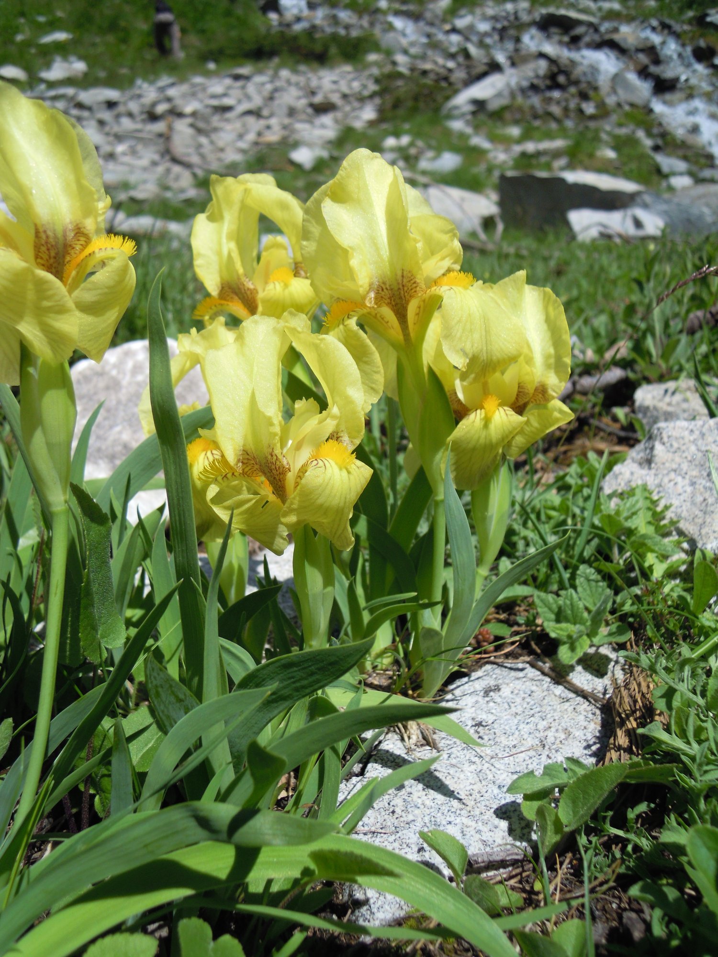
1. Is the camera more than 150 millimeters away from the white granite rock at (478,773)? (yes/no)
yes
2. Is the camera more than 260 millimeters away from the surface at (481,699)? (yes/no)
yes
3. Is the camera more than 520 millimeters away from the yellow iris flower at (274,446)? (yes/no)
no
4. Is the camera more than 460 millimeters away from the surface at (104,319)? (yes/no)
no
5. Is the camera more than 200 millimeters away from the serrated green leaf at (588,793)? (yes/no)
yes
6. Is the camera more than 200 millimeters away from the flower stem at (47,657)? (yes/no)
yes
